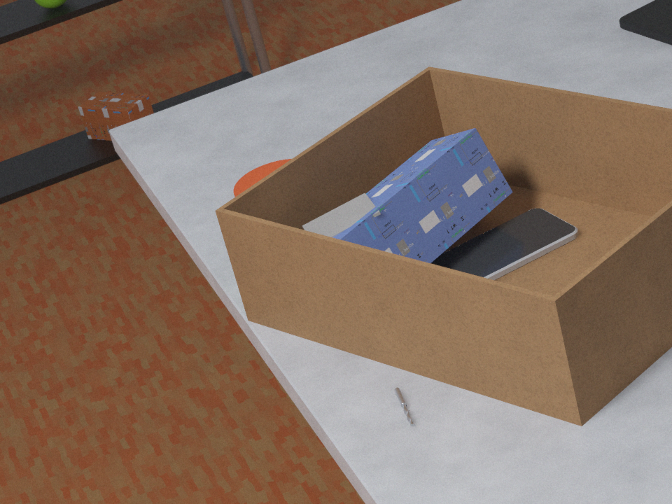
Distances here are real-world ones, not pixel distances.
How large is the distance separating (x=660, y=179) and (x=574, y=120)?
0.102m

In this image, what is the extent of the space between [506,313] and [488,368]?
2.88 inches

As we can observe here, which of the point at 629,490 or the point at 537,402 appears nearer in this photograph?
the point at 629,490

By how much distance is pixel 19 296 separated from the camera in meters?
3.473

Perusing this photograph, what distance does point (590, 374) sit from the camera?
5.373 feet

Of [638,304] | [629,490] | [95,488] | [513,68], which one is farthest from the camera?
[95,488]

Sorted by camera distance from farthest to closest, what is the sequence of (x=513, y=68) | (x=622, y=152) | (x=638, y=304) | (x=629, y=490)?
(x=513, y=68), (x=622, y=152), (x=638, y=304), (x=629, y=490)

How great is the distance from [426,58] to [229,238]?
0.560 metres

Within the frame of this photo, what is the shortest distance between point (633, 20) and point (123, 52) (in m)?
2.212

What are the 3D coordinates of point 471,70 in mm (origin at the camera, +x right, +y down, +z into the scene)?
(152, -204, 2289)

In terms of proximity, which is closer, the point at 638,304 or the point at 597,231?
the point at 638,304

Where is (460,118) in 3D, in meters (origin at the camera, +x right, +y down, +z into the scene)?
(0.124, -0.132, 2.024)

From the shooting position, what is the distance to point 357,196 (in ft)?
6.504

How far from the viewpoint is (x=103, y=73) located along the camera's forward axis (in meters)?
4.257

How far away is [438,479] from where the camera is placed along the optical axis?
5.336 ft

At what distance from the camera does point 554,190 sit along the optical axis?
1.982 metres

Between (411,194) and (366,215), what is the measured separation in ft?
0.168

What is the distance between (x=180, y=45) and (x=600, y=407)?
2746 millimetres

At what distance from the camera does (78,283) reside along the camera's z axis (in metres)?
3.464

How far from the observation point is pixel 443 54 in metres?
2.346

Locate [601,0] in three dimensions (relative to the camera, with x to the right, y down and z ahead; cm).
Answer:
(30.9, -29.2, 237.3)

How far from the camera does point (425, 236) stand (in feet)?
6.120
